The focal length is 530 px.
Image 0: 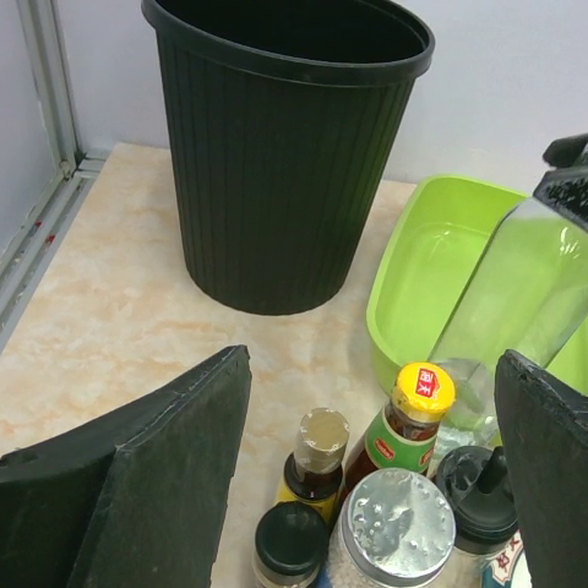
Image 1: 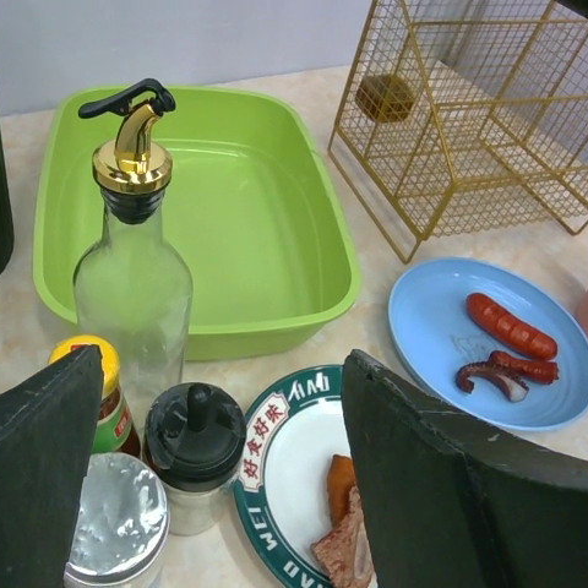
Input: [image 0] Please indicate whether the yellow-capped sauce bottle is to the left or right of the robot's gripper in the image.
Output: right
